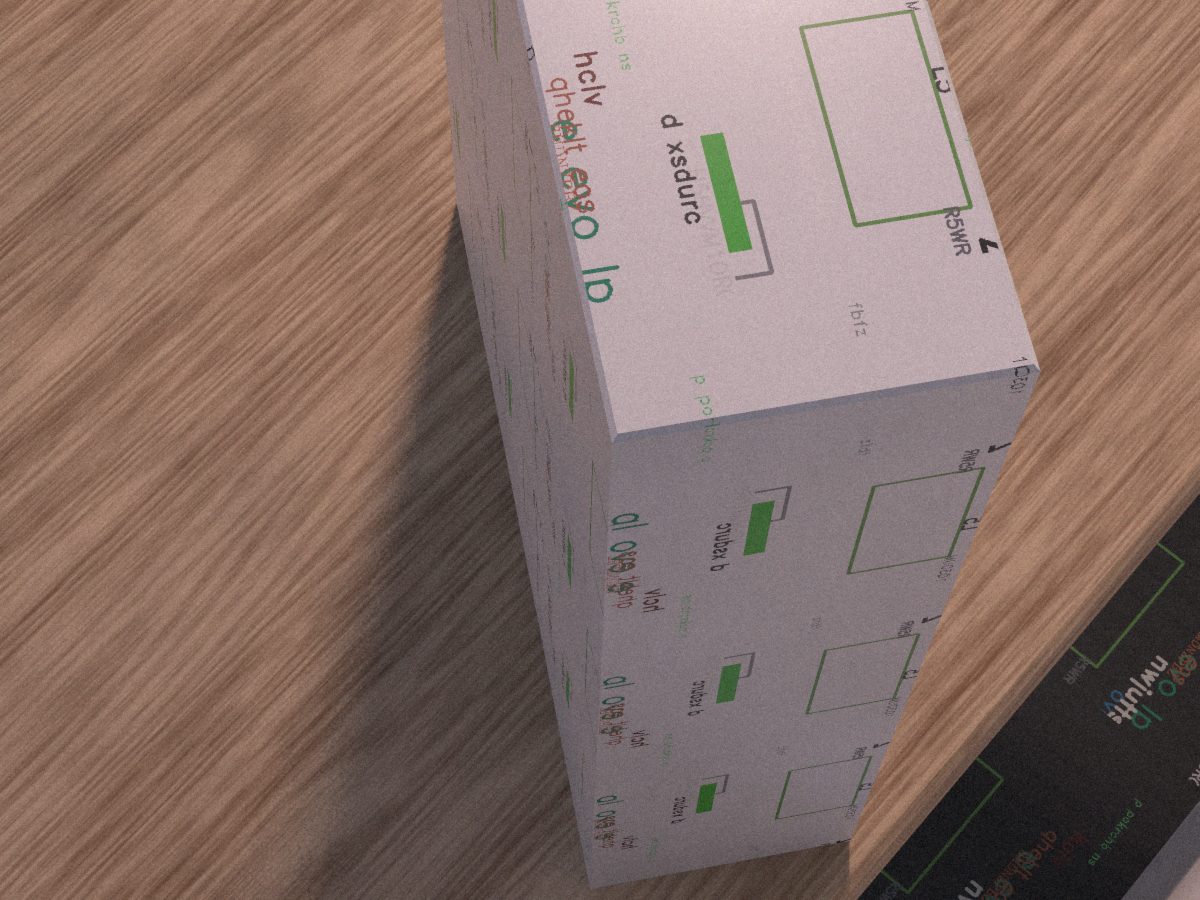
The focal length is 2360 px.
What's farther from the viewpoint: the surface at (254, 392) or the box near (731, 391)?
A: the surface at (254, 392) B: the box near (731, 391)
=> A
How far does the camera sit from the surface at (896, 860)?
A: 2847 millimetres B: 1361 millimetres
=> B
How far back from the lens is the surface at (195, 388)?
A: 1098 millimetres B: 2320 millimetres C: 520 millimetres D: 246 millimetres
=> C
is the surface at (574, 109) more distant from the lens than the surface at (450, 89)
A: No B: Yes
=> A
Is it the surface at (848, 623) or the surface at (564, 781) that's closer to the camera?
A: the surface at (564, 781) B: the surface at (848, 623)
=> B
